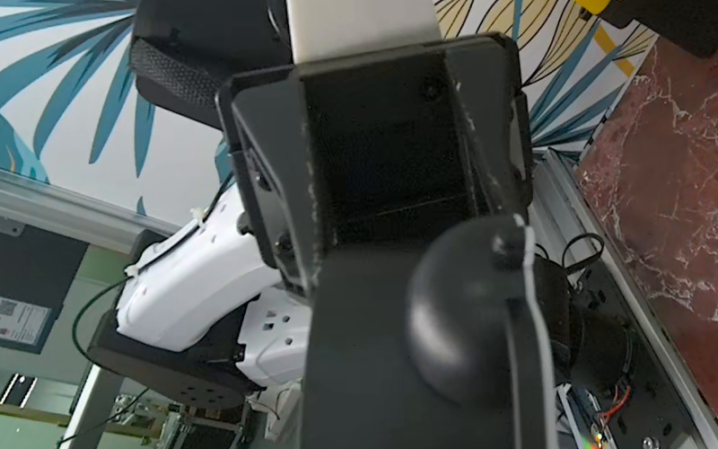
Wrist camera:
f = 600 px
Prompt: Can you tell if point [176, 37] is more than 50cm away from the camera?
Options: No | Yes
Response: No

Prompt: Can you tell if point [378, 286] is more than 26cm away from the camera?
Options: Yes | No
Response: No

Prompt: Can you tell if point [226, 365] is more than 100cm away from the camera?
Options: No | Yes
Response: No

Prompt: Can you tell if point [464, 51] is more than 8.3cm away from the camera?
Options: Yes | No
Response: Yes

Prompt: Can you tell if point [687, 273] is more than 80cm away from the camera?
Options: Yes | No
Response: No

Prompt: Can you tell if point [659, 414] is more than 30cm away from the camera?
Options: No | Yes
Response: Yes

